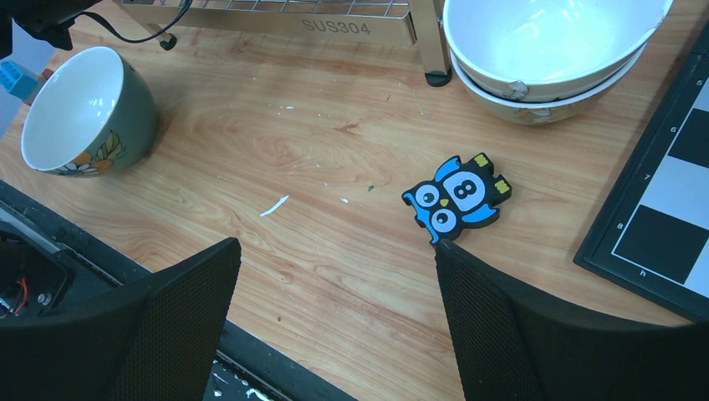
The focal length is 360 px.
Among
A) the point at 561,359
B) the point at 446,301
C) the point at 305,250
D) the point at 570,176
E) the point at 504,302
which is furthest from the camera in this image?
the point at 305,250

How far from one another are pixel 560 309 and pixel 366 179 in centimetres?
24.2

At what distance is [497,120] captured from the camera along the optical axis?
28.7 centimetres

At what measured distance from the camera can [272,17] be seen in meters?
0.318

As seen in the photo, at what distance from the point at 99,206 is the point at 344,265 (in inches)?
13.16

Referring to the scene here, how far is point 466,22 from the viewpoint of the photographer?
23.8 centimetres

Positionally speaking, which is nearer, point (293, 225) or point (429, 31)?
point (429, 31)

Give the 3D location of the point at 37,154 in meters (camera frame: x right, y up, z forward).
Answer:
(-0.351, 0.049, 0.398)

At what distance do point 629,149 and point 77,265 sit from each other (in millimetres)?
552

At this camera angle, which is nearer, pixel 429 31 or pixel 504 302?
pixel 504 302

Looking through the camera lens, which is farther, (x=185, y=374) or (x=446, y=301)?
(x=446, y=301)

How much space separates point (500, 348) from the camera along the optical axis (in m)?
0.085

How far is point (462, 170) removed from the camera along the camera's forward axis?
0.873 ft

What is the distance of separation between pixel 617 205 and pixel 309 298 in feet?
0.748

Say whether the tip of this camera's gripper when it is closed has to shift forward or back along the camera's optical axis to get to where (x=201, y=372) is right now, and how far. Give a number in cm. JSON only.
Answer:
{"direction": "back", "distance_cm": 3.7}

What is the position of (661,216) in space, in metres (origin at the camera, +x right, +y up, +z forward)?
(0.184, -0.011, 0.211)

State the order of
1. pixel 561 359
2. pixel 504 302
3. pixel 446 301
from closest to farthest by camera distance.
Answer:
pixel 561 359 → pixel 504 302 → pixel 446 301

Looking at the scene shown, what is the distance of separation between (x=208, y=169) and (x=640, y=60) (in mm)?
393

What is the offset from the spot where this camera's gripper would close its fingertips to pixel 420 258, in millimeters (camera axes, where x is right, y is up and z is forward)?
(59, -27, 127)

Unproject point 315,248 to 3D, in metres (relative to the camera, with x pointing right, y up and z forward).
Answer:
(-0.031, -0.043, 0.311)

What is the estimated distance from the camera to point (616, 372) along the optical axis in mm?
52

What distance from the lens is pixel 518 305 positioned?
0.260 ft

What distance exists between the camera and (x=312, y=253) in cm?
31.1

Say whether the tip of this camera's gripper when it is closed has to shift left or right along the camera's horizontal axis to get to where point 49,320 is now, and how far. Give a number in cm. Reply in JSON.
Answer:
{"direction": "left", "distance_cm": 4.5}

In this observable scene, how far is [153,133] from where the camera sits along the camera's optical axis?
0.425m

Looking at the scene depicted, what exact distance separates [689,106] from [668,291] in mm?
117

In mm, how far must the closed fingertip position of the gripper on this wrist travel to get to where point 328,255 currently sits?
159
